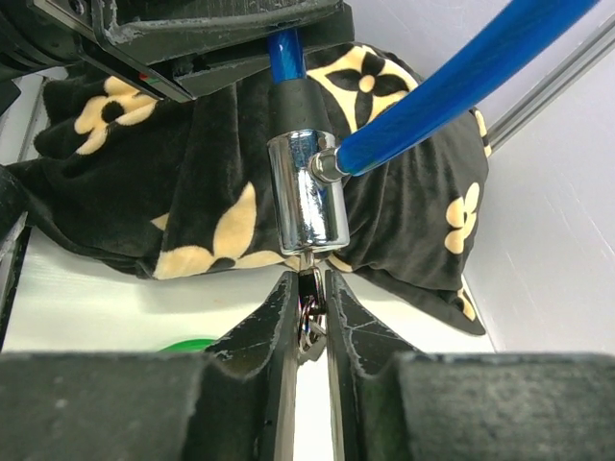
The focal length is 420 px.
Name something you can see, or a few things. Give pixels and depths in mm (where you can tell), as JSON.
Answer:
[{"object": "lock cylinder", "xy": [307, 192], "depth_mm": 135}, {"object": "key ring", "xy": [307, 327]}]

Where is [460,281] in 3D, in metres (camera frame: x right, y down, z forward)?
(0.243, 0.081, 0.651)

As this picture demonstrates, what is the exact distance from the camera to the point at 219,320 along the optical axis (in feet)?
1.619

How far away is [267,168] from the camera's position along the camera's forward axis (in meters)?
0.425

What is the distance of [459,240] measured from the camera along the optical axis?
1.935 ft

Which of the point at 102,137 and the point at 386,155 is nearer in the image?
the point at 386,155

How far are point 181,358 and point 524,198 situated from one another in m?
0.820

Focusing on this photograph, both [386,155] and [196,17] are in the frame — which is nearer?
[386,155]

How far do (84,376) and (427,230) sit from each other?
0.557 meters

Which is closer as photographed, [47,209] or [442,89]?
[442,89]

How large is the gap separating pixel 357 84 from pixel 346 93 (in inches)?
0.83

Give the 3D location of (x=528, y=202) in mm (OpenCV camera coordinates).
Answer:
(398, -51, 736)

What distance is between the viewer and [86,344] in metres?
0.411

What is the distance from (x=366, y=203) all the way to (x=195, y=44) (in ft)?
1.206

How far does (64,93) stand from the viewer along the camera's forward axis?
1.420ft

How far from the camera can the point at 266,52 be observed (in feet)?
0.530

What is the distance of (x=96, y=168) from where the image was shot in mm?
398

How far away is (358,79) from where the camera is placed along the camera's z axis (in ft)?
1.582
